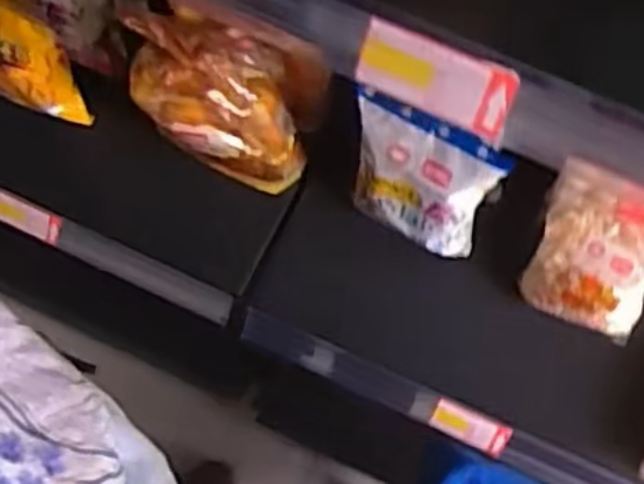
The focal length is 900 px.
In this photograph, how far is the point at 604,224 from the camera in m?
0.952

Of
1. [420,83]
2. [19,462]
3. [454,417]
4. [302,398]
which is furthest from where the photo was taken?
[302,398]

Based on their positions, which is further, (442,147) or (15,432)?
(442,147)

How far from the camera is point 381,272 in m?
1.088

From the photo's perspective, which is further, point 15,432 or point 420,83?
point 420,83

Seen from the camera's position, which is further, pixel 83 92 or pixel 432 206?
pixel 83 92

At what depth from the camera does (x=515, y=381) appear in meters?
1.018

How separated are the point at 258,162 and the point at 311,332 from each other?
0.206 meters

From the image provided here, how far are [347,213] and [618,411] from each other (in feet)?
1.304

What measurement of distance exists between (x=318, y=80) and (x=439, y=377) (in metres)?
0.370

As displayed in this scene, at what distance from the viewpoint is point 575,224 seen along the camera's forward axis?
965 millimetres

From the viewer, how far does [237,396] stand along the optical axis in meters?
1.406

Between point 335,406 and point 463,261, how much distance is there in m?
0.416

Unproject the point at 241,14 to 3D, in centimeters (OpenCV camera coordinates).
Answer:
(-4.8, -13.8, 57.3)

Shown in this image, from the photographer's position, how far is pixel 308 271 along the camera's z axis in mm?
1092

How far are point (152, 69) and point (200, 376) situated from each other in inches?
23.44

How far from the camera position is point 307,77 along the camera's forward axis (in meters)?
1.048

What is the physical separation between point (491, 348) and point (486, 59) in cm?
57.8

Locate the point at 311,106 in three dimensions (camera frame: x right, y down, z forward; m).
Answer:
(-0.010, -0.160, 1.098)

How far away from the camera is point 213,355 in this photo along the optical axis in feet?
4.668

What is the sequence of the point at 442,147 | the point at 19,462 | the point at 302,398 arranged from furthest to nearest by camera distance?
the point at 302,398, the point at 442,147, the point at 19,462

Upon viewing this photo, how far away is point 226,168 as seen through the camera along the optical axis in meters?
1.087

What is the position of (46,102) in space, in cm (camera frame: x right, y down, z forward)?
(-31.4, -15.8, 109.3)
